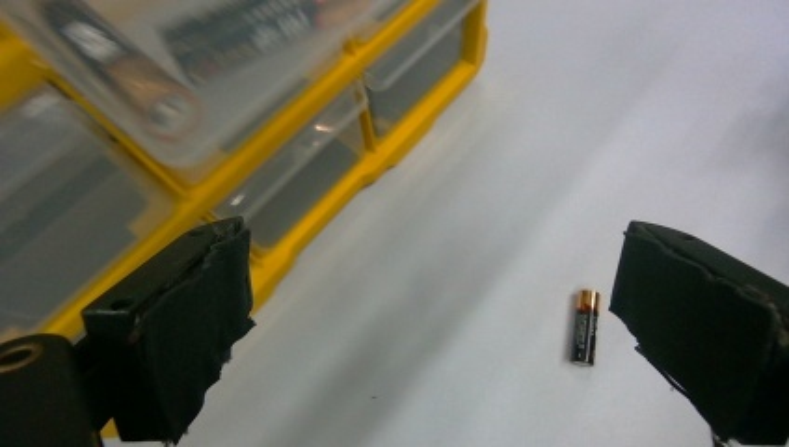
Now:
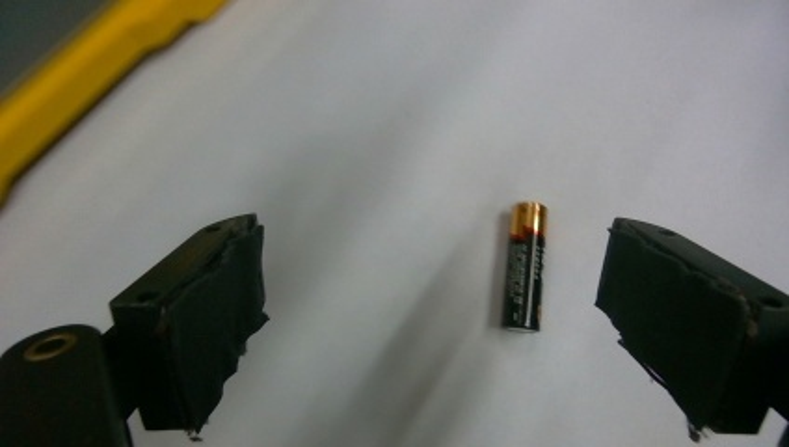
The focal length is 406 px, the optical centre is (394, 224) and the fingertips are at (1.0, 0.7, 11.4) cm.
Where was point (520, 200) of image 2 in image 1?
[583, 287]
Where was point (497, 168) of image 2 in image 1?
[569, 267]
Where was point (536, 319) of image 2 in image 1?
[592, 358]
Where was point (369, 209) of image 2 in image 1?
[490, 286]
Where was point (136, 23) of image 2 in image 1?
[366, 173]
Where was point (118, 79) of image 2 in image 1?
[344, 200]
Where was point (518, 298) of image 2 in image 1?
[581, 345]
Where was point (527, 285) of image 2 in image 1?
[587, 337]
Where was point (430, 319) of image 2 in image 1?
[525, 354]
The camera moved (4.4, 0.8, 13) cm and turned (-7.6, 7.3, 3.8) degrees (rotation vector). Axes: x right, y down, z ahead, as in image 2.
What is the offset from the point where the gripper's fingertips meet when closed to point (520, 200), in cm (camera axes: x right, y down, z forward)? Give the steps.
In image 1: (583, 287)
Lens distortion: small, but the point shifts too little to triangulate reliably
Depth by eye ≈ 17.1 cm
Right of the camera = (x - centre x) · depth / focal length = (520 - 394) · 17.1 / 406 = 5.3 cm
Down from the camera = (y - centre y) · depth / focal length = (200 - 224) · 17.1 / 406 = -1.0 cm
Offset = (right, down, depth) - fingertips = (5.3, -1.0, 17.1) - (1.0, 0.7, 11.4) = (4.3, -1.7, 5.7) cm
Would closing now pinch that exact spot? no
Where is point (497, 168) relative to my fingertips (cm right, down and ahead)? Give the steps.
In image 1: (569, 267)
Lens distortion: small
With the camera's turn undone = (569, 267) rotated by (7.6, -7.3, -3.8) degrees = (511, 203)
Disparity in y = 203 - 168 = 35 px
Pixels from centre = 203 - 224 = -21 px
Depth = (focal length · move down - pixels from centre · move ahead) / disparity = (406 · 0.8 - (-21) · 13) / 35 = (324.8 - (-273)) / 35 = 597.8 / 35 = 17.1 cm
Right of the camera = (x - centre x) · depth / focal length = (497 - 394) · 17.1 / 406 = 4.3 cm
Down from the camera = (y - centre y) · depth / focal length = (168 - 224) · 17.1 / 406 = -2.4 cm
Offset = (right, down, depth) - fingertips = (4.3, -2.4, 17.1) - (1.0, 0.7, 11.4) = (3.3, -3.1, 5.7) cm
Would closing now pinch that exact spot? no
